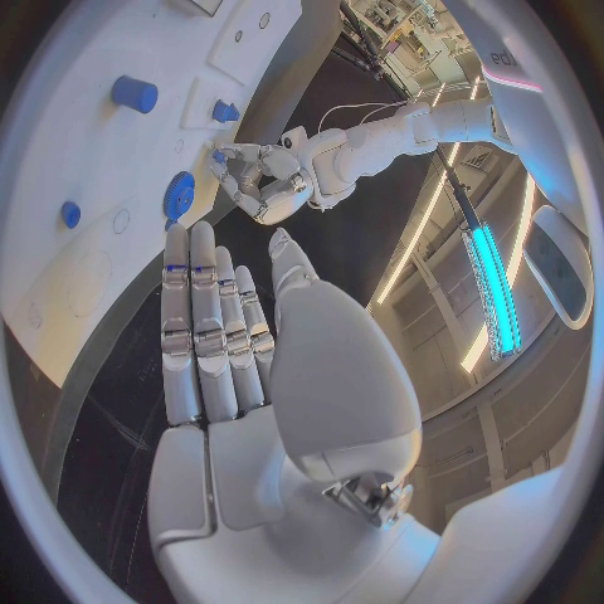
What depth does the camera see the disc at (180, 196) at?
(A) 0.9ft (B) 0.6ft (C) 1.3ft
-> B
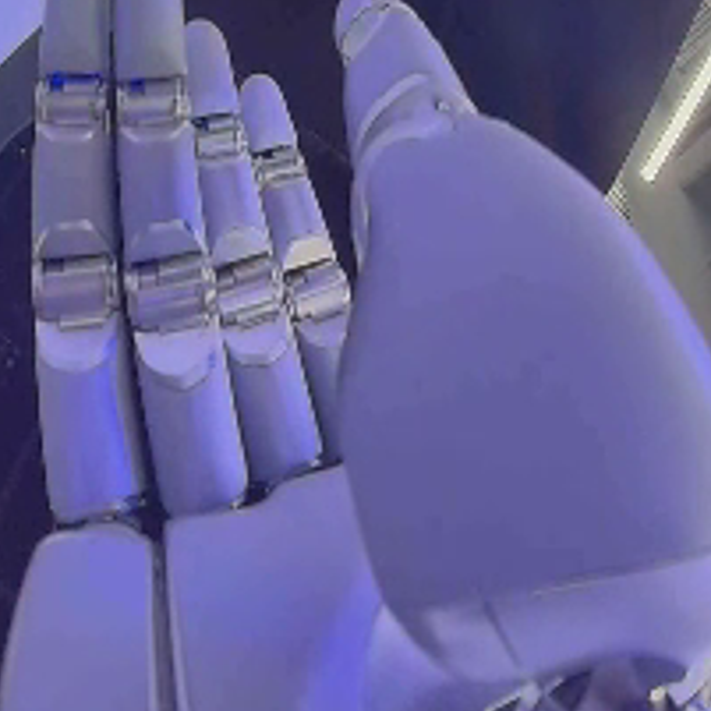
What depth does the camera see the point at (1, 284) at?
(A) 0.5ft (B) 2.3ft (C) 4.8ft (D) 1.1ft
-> B
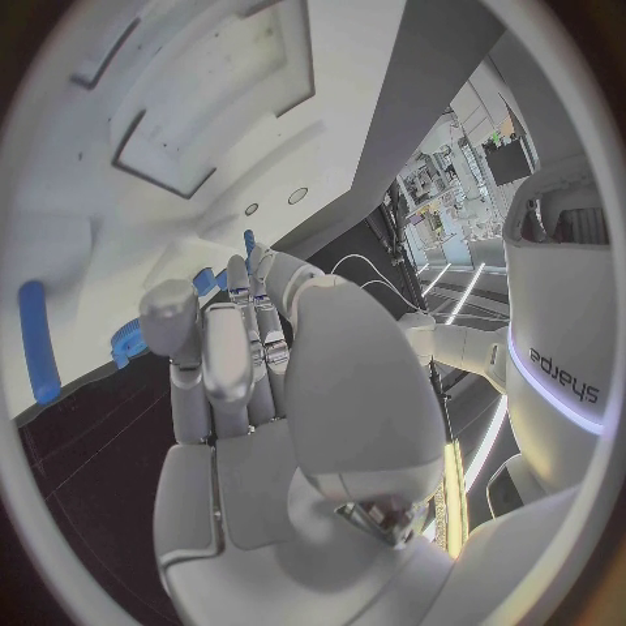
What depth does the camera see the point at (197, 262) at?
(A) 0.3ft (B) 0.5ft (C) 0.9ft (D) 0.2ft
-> B
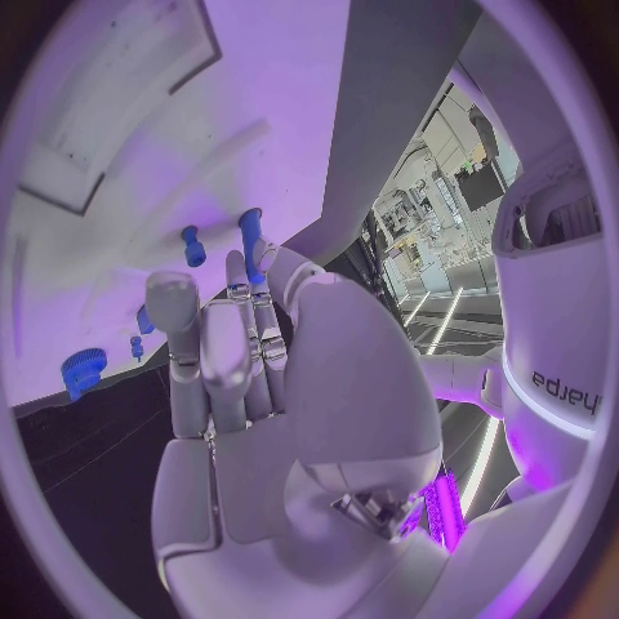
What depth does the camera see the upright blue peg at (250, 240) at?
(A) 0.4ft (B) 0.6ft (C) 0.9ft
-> A
